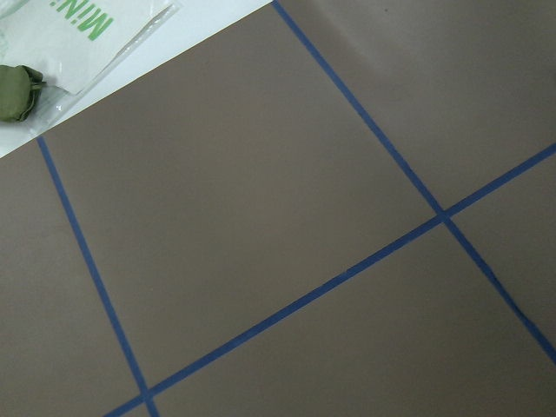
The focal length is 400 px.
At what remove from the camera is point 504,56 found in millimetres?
520

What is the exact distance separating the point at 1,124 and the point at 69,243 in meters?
0.361

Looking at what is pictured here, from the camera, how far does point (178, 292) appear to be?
1.606ft

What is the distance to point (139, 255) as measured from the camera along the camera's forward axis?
1.675 feet

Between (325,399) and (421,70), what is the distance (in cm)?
42.1

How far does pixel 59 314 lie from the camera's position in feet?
1.648

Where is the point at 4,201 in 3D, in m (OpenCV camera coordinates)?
(-0.382, -0.014, 0.563)

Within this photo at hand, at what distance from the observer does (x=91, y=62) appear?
74.5cm

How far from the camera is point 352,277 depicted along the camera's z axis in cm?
46.5

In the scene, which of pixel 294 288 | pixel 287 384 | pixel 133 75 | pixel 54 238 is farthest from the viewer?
pixel 133 75

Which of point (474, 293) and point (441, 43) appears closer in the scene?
point (474, 293)

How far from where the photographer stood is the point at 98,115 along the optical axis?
1.914 feet

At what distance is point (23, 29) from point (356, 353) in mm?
861

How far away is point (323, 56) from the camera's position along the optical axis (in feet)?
1.836

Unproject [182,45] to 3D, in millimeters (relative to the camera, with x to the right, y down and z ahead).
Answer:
(-172, -298, 729)

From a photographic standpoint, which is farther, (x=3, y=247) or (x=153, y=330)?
(x=3, y=247)

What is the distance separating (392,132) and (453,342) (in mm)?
256

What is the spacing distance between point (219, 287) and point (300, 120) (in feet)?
0.787

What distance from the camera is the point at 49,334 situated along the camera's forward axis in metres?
0.497

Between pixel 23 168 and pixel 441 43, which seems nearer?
pixel 441 43

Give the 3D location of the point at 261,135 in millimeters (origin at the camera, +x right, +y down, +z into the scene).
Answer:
(-22, -101, 537)

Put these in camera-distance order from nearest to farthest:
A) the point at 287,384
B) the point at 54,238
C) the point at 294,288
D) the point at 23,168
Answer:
the point at 287,384
the point at 294,288
the point at 54,238
the point at 23,168

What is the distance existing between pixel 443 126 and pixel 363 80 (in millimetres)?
121
